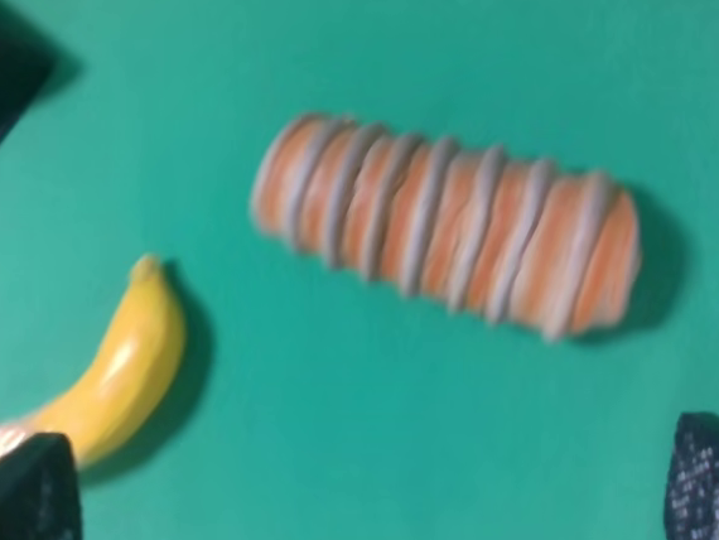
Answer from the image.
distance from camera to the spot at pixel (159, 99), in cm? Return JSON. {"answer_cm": 37.3}
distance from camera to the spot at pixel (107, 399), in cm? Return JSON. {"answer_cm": 33.8}
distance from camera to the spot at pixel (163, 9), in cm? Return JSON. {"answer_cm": 37.5}
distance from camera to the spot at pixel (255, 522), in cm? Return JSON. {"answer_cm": 34.8}
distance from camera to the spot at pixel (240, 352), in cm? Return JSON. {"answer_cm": 35.5}
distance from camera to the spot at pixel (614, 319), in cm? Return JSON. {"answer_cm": 28.8}
